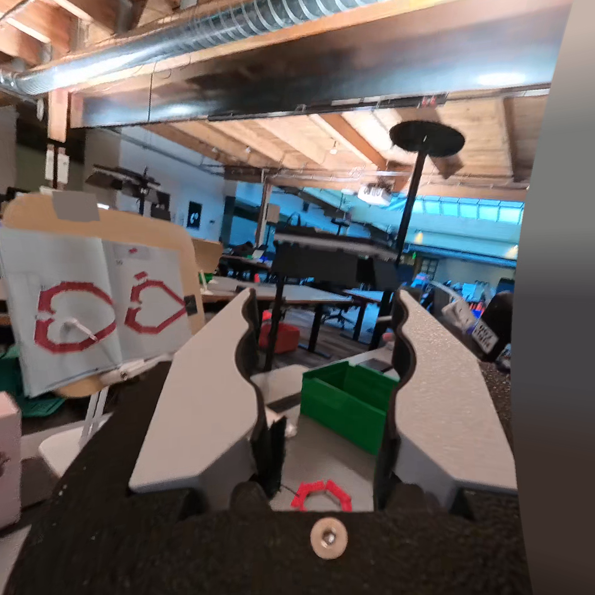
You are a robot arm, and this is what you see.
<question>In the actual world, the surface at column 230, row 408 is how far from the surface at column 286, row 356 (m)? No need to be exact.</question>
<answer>3.5</answer>
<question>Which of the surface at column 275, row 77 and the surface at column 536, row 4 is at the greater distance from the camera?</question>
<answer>surface at column 275, row 77</answer>
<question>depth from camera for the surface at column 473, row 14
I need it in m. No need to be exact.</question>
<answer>2.0</answer>
